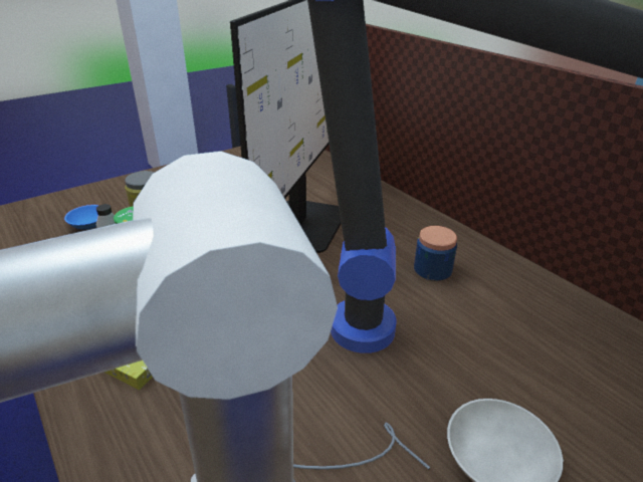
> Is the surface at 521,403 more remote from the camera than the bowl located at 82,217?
No.
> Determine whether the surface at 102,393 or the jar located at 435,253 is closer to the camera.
The surface at 102,393.
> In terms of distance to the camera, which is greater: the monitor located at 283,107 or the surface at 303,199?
The surface at 303,199.
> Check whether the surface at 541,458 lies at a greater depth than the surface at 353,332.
No.
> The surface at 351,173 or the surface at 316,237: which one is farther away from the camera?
The surface at 316,237.
